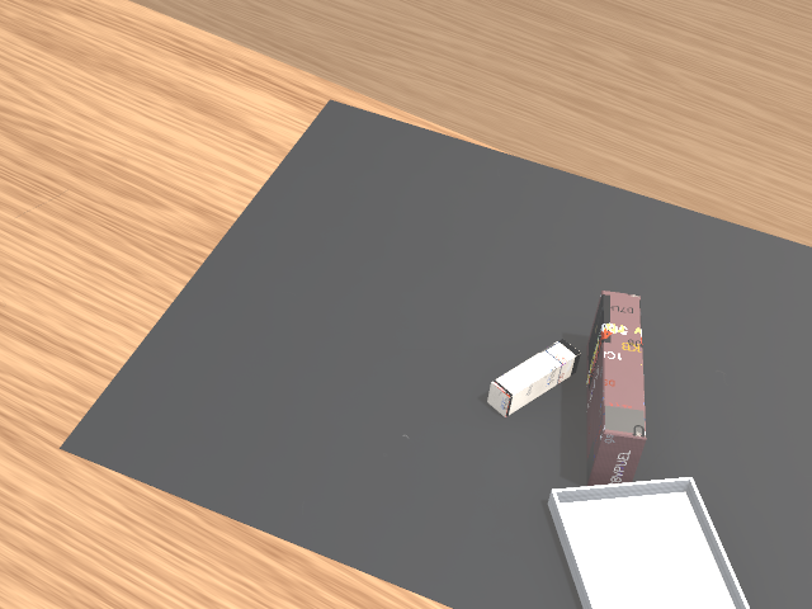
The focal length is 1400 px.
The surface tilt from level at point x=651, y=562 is 0 deg.
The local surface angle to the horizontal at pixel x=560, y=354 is 1 deg.
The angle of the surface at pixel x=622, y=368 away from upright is 90 deg.
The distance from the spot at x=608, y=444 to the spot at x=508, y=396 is 6.9 cm.
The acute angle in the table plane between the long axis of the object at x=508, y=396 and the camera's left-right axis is 42 deg.
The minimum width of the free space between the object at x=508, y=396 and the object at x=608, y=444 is 0.6 cm.
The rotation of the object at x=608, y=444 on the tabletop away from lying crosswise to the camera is 85 deg.
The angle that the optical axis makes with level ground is 44 deg.
